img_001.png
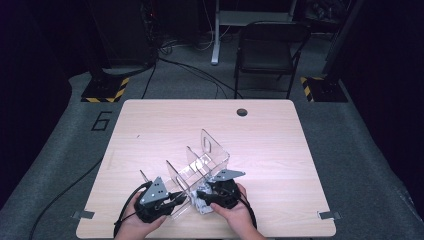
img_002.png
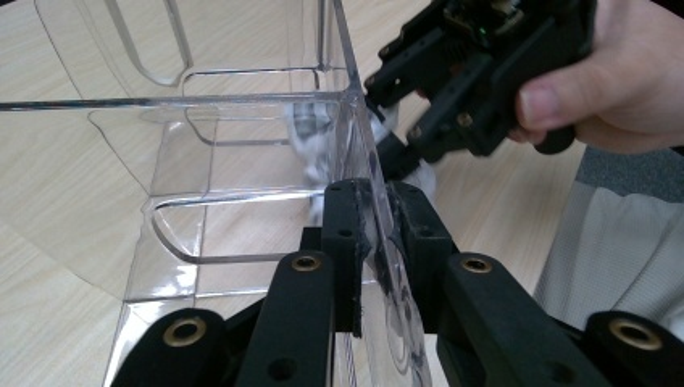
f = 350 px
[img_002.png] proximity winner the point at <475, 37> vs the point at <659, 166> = the point at <475, 37>
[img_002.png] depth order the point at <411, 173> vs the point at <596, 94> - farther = the point at <411, 173>
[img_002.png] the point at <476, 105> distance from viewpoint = 13.8 cm
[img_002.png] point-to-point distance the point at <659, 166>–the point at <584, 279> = 116.8 cm
